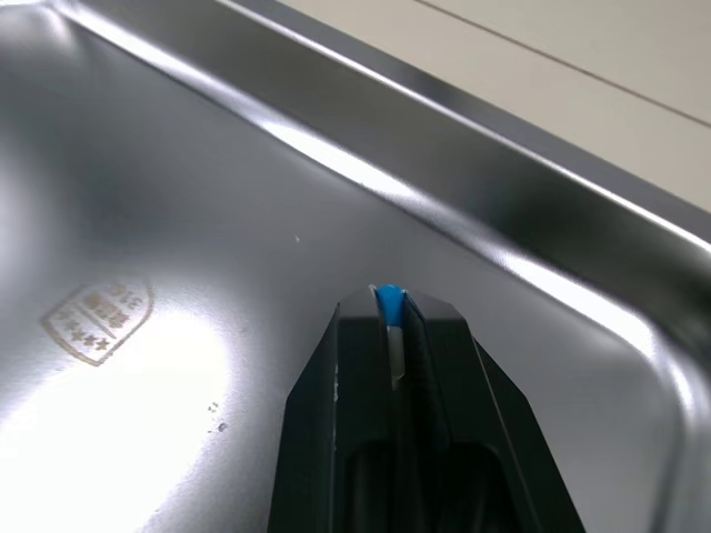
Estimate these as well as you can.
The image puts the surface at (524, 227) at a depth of 4.7 in.
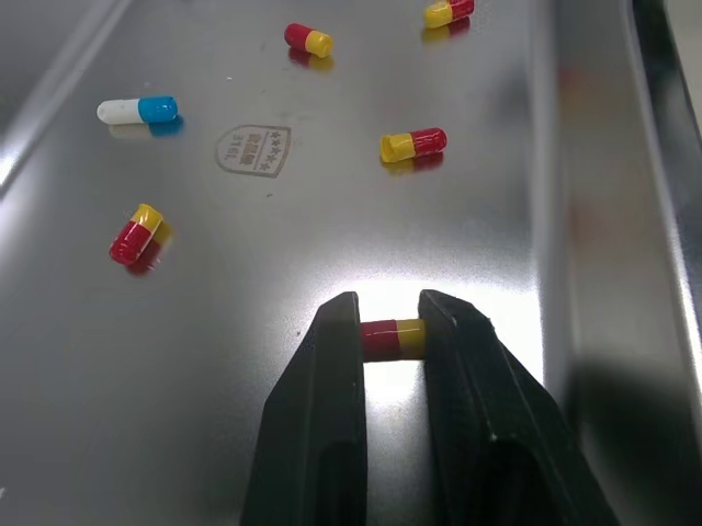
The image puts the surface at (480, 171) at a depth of 4.9 in.
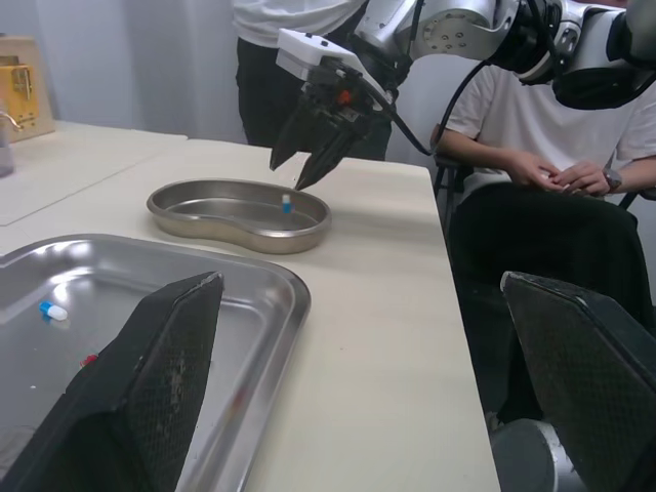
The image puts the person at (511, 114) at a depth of 37.7 in.
